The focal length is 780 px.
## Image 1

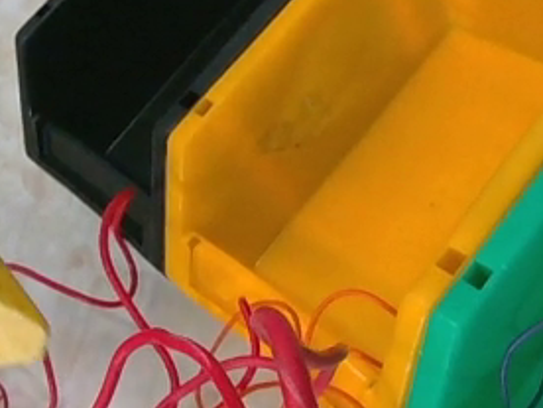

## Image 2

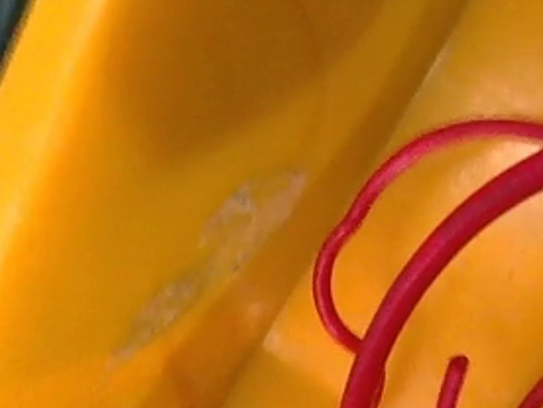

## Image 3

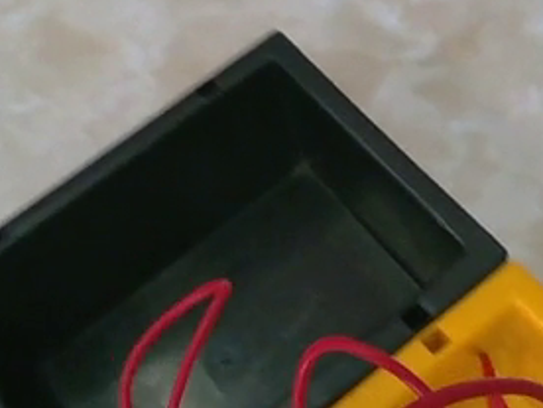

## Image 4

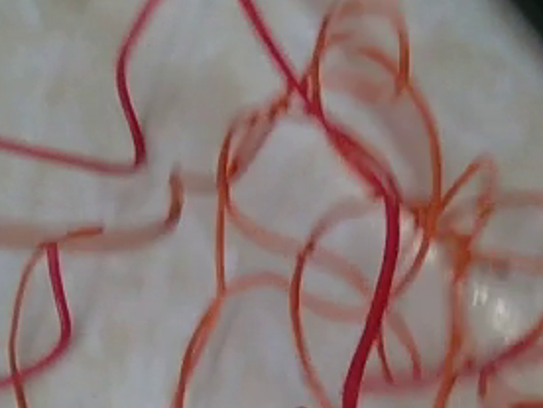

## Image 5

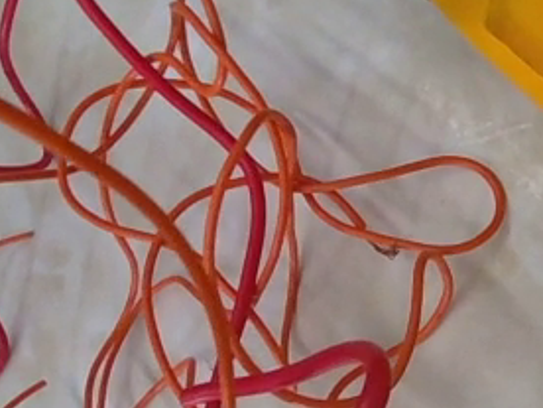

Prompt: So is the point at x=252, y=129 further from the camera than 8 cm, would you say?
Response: Yes

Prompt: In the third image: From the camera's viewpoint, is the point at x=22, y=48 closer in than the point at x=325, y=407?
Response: No

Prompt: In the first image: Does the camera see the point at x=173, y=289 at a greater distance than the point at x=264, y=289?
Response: Yes

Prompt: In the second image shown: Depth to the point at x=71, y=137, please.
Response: It's roughly 7.4 cm from the lens.

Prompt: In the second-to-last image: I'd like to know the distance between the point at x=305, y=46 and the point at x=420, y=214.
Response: roughly 6.4 cm

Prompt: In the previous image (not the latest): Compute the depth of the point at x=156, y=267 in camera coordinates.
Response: 23.4 cm, roughly.

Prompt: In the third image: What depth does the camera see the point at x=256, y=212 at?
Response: Looks like 33.9 cm.

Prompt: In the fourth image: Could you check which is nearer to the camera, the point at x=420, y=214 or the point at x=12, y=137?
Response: Going with the point at x=420, y=214.

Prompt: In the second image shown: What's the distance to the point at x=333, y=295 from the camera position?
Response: The camera is 14.3 cm from the point at x=333, y=295.

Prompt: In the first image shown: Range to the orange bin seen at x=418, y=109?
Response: 33.7 cm, roughly.

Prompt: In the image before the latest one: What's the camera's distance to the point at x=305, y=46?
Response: I'd say 23.2 cm.

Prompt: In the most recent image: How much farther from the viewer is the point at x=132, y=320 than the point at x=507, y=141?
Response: The gap is 5.4 cm.

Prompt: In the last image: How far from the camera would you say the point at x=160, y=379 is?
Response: Looks like 19.4 cm.

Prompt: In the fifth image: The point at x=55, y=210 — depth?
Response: Estimated at 22.9 cm.

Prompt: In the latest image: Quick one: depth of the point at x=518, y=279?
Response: 14.4 cm from the camera.

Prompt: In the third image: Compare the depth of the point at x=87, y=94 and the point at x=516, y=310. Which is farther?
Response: The point at x=87, y=94 sits farther back.

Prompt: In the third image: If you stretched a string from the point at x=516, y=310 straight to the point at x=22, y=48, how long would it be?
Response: Just about 30.0 cm.

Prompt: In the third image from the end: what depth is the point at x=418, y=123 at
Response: Its depth is about 34.6 cm.

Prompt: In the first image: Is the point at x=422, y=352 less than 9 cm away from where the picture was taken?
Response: No

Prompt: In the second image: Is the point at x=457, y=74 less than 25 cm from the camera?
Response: Yes

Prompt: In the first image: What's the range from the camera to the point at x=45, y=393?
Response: Approximately 35.2 cm.

